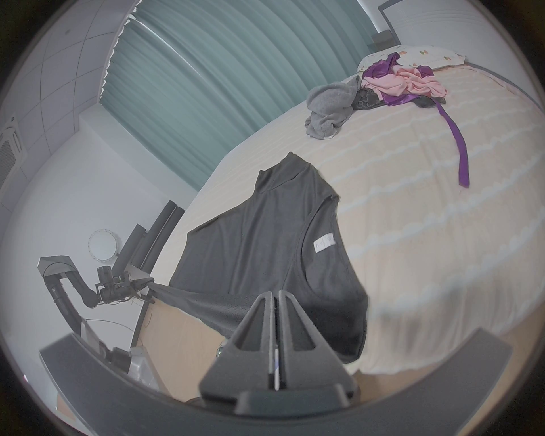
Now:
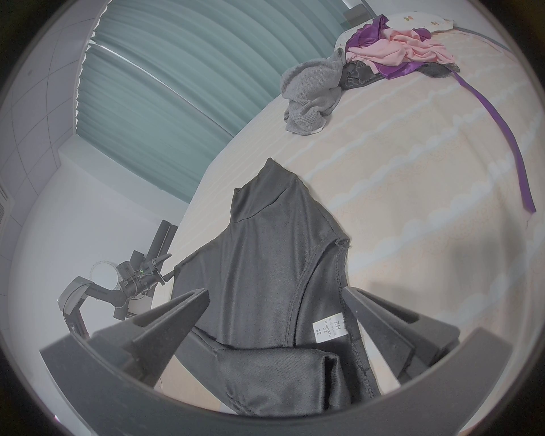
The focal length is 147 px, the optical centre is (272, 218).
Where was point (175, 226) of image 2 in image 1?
[181, 208]
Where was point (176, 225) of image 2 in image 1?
[182, 207]
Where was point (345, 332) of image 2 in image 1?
[333, 242]
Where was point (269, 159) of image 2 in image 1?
[290, 153]
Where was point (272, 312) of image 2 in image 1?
[285, 241]
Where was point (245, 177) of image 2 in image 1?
[267, 163]
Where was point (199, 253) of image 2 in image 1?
[218, 219]
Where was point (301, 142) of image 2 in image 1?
[316, 143]
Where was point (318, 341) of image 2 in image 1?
[316, 251]
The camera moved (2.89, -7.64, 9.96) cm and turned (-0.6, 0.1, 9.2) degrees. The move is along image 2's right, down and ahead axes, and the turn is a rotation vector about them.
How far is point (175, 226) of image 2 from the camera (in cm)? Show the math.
Match in image 1: (181, 208)
Lens distortion: too large to triangulate
Depth ~ 213.1 cm
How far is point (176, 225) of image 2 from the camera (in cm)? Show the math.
Match in image 1: (182, 207)
Lens distortion: too large to triangulate
Depth ~ 216.9 cm
